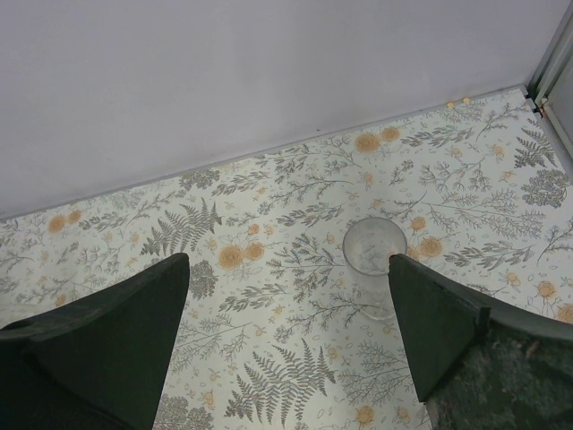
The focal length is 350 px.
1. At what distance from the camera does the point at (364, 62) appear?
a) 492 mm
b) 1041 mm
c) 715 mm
a
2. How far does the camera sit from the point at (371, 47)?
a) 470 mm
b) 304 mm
a
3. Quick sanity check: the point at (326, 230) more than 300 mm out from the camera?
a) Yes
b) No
a
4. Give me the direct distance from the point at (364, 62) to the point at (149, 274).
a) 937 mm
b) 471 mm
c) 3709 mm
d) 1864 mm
b
